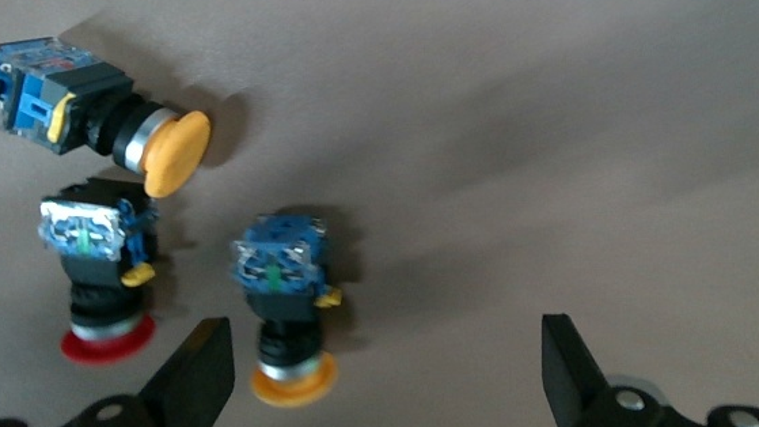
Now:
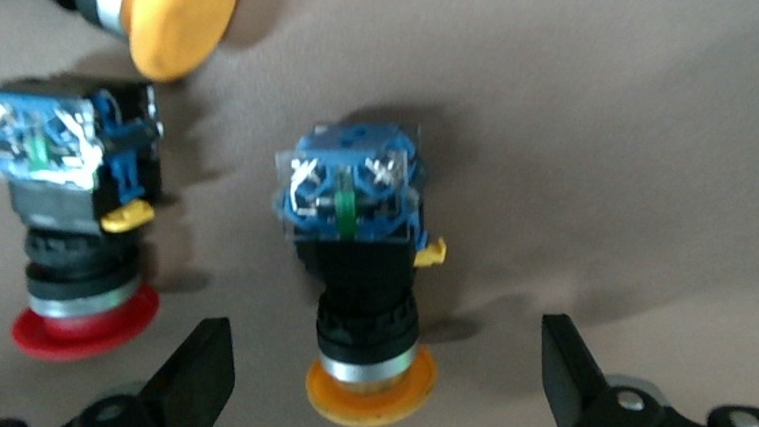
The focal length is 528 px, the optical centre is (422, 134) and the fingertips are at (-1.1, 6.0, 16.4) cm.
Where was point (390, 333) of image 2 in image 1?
[303, 347]
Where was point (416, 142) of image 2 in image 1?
[323, 228]
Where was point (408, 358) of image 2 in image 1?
[316, 361]
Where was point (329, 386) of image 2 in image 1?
[265, 383]
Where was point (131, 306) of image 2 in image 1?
[136, 330]
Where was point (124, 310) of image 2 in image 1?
[132, 333]
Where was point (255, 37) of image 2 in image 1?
[219, 161]
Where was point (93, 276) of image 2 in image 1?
[113, 311]
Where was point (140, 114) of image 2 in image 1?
[146, 208]
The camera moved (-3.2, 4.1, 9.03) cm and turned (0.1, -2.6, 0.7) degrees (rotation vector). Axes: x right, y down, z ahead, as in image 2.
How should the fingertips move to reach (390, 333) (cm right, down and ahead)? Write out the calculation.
Match in image 1: (303, 347)
Lens distortion: small
Corrected for the turn = (303, 347) rotated by (-0.1, 2.6, -0.7) degrees = (330, 347)
Parallax in x = 330 − 390 = -60 px
Pixels from centre = 330 − 422 = -92 px
Depth = (focal length × move right − pixels from centre × move ahead) / parallax = (528 × (-3.2) − (-92) × 9.03) / (-60) = (-1689.6 − (-830.76)) / (-60) = -858.84 / (-60) = 14.3 cm
Right of the camera = (x − centre x) × depth / focal length = (390 − 422) × 14.3 / 528 = -0.9 cm
Down from the camera = (y − centre y) × depth / focal length = (333 − 134) × 14.3 / 528 = 5.4 cm
From the fingertips = (right, down, depth) − fingertips = (-0.9, 5.4, 14.3) − (-1.1, 6.0, 16.4) = (0.2, -0.6, -2.1) cm
If I closed now, would that point be between the fingertips? yes
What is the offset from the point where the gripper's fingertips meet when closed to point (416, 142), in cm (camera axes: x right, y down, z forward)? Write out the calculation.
Match in image 1: (323, 228)
Lens distortion: small
Corrected for the turn = (323, 228) rotated by (-0.1, 2.6, -0.7) degrees = (349, 229)
Parallax in y = 229 − 142 = 87 px
Pixels from centre = 229 − 134 = 95 px
Depth = (focal length × move down − pixels from centre × move ahead) / parallax = (528 × 4.1 − 95 × 9.03) / 87 = (2164.8 − 857.85) / 87 = 1306.95 / 87 = 15.0 cm
Right of the camera = (x − centre x) × depth / focal length = (416 − 422) × 15.0 / 528 = -0.2 cm
Down from the camera = (y − centre y) × depth / focal length = (142 − 134) × 15.0 / 528 = 0.2 cm
From the fingertips = (right, down, depth) − fingertips = (-0.2, 0.2, 15.0) − (-1.1, 6.0, 16.4) = (0.9, -5.8, -1.4) cm
If I closed now, would that point be between the fingertips? no
